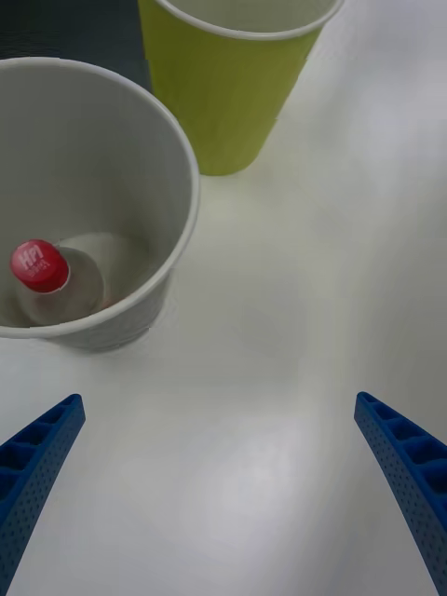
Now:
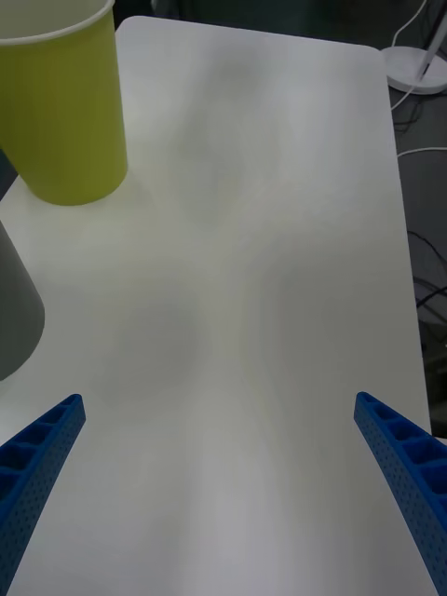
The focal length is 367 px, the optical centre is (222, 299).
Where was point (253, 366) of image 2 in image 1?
[344, 397]
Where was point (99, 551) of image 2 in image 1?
[189, 523]
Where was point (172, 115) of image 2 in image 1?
[315, 91]
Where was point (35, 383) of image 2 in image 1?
[150, 360]
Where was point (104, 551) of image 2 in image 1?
[194, 524]
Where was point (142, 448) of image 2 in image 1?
[235, 446]
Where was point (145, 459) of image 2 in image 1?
[237, 457]
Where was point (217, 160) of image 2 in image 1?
[352, 162]
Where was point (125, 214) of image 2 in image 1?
[251, 201]
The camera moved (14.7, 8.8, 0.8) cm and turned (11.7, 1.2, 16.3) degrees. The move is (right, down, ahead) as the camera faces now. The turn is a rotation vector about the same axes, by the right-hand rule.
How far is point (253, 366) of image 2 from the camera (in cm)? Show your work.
Same point in image 1: (344, 397)
Lens distortion: small
Without the rotation = (344, 397) rotated by (-11.7, -1.2, -16.3) degrees = (379, 440)
Disparity in x = 379 − 253 = 126 px
Pixels from centre = 379 − 222 = 157 px
Depth = (focal length × move right − pixels from centre × move ahead) ÷ disparity = (367 × 14.7 − 157 × 0.8) ÷ 126 = (5394.9 − 125.6) ÷ 126 = 5269.3 ÷ 126 = 41.8 cm
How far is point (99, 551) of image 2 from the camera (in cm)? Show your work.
Same point in image 1: (189, 523)
Lens distortion: small
Without the rotation = (189, 523) rotated by (-11.7, -1.2, -16.3) degrees = (262, 643)
Disparity in x = 262 − 99 = 163 px
Pixels from centre = 262 − 222 = 40 px
Depth = (focal length × move right − pixels from centre × move ahead) ÷ disparity = (367 × 14.7 − 40 × 0.8) ÷ 163 = (5394.9 − 32) ÷ 163 = 5362.9 ÷ 163 = 32.9 cm
